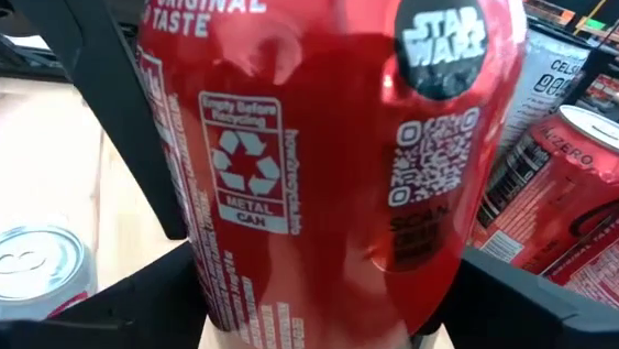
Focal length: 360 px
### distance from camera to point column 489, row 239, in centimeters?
24.4 cm.

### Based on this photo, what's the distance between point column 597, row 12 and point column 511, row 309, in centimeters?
275.1 cm.

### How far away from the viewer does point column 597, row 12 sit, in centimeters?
211.8 cm.

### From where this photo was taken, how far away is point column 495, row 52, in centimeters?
5.7 cm.

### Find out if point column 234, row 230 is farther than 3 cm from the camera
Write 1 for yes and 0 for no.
1

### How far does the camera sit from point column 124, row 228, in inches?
14.6 in.

